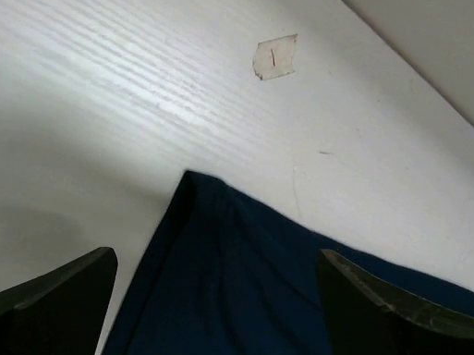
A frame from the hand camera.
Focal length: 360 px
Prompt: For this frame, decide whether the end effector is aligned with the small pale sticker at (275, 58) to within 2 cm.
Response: No.

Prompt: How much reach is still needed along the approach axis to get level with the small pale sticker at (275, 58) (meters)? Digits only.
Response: 0.124

